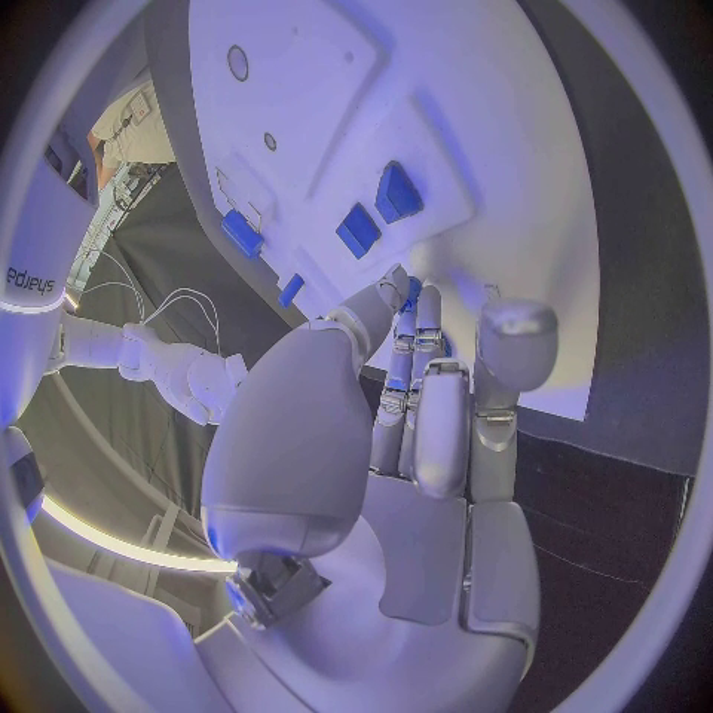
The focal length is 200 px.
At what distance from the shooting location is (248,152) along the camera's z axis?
5.11 inches

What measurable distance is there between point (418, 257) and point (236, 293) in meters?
1.18

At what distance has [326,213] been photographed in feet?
0.46

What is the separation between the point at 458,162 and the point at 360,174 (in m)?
0.05

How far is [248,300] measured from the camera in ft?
3.34

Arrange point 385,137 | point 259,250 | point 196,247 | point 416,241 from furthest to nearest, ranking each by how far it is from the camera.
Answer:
point 196,247 → point 259,250 → point 416,241 → point 385,137

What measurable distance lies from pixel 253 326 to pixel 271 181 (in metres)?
1.06

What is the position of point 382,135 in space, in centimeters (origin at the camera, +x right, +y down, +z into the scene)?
(1.0, -8.1, 7.1)

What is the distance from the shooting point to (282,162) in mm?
119

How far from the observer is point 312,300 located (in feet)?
0.91

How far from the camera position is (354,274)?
0.592 ft

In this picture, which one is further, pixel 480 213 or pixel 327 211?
pixel 327 211

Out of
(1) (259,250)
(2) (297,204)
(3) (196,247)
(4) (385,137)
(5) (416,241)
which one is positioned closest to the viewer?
(4) (385,137)

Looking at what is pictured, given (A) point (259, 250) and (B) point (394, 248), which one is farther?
(A) point (259, 250)

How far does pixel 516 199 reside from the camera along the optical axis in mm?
60

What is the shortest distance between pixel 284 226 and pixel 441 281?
175 millimetres

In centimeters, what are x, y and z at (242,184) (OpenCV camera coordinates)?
(-11.6, -13.7, 15.3)

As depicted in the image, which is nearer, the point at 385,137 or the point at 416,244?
the point at 385,137

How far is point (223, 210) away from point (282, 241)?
0.530 feet

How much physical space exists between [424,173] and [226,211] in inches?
13.31

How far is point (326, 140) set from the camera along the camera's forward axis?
0.289 feet

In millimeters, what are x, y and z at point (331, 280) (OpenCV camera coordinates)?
(-32, -70, 217)

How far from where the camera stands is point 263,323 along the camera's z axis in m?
1.06
